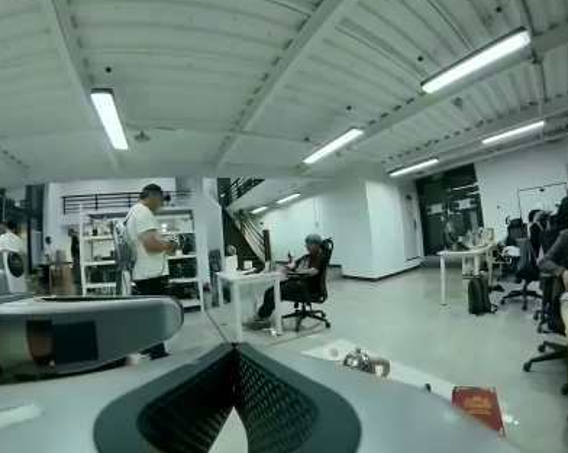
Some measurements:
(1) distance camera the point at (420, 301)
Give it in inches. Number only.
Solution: 124.2
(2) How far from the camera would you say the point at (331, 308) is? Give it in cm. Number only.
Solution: 333.7
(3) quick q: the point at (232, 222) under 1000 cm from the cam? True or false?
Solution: True
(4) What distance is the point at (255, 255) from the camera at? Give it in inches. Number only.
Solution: 252.1
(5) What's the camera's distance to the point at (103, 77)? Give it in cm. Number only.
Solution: 144.9
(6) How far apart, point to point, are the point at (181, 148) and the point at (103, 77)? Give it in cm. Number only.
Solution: 196.0
